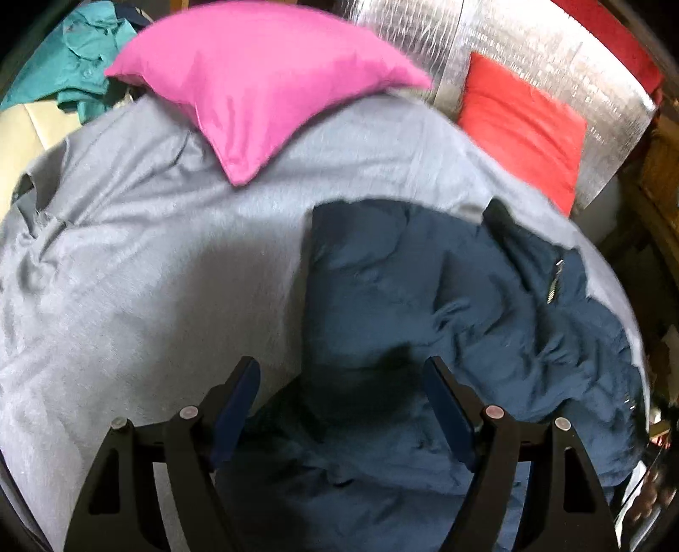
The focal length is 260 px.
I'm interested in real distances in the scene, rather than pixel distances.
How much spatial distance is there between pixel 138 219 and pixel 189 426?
0.764ft

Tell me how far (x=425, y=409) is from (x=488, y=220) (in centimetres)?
23.7

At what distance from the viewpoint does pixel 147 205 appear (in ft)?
0.68

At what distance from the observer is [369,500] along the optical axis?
108 millimetres

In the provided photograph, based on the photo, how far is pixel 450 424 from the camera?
7.8cm

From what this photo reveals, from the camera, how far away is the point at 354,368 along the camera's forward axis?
126 mm

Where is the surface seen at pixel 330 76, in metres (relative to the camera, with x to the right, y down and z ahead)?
(-0.009, -0.220, 0.200)

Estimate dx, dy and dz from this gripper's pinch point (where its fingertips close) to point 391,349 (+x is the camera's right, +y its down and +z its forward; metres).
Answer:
(0.027, -0.004, 0.001)

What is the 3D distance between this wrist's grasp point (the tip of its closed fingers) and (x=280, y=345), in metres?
0.05

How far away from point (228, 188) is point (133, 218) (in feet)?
0.35

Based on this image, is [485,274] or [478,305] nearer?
[478,305]

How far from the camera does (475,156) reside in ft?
1.18

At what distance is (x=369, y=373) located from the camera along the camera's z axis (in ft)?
0.41

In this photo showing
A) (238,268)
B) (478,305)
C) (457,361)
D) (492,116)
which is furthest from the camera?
(492,116)

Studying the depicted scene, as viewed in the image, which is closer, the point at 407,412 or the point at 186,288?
the point at 407,412

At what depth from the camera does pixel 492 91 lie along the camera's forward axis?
420 mm

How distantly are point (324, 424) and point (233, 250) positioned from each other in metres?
0.15

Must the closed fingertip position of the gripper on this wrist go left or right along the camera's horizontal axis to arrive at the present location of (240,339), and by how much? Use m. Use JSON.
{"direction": "left", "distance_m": 0.065}

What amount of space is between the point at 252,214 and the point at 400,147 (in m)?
0.22

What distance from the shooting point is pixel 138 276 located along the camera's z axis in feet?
0.53

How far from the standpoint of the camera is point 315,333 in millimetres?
136

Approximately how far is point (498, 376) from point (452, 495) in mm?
82

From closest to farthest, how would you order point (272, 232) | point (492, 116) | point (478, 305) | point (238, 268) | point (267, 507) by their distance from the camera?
point (267, 507), point (478, 305), point (238, 268), point (272, 232), point (492, 116)

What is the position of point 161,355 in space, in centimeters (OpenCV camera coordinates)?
(-11.9, 4.3, 14.1)

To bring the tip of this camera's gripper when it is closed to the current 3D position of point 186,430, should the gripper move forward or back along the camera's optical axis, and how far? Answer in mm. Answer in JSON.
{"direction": "back", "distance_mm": 71}

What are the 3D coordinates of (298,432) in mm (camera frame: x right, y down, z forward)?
(-21, 71, 116)

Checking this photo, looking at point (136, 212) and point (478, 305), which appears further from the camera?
point (136, 212)
